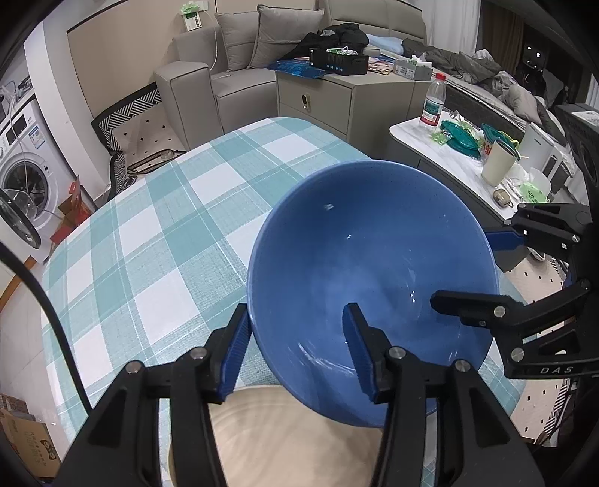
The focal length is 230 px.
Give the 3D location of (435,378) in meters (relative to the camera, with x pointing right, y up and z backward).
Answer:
(0.050, -0.047, -0.063)

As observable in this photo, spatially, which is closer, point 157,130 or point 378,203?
point 378,203

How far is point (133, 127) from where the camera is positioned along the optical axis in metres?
1.152

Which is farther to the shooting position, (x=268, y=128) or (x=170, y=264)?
(x=268, y=128)

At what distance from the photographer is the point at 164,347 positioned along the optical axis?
0.669ft

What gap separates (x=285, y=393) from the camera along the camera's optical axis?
0.159 m

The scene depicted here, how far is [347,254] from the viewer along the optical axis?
17.6cm

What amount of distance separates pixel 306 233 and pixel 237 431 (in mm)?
182

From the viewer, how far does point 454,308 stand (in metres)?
0.113

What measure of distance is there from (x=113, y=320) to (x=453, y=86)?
177.2cm

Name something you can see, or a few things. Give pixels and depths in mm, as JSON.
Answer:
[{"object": "beige plate", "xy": [284, 441], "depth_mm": 148}, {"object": "checked tablecloth", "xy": [157, 239], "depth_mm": 284}]

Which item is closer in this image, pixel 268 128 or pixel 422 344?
pixel 422 344

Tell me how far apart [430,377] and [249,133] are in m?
0.480

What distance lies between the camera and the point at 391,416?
49mm

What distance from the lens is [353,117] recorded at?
59.2 cm

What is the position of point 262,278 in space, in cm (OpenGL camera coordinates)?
(-1.9, -1.6, -12.5)

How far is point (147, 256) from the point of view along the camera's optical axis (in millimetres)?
268

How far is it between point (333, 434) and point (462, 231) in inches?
7.80
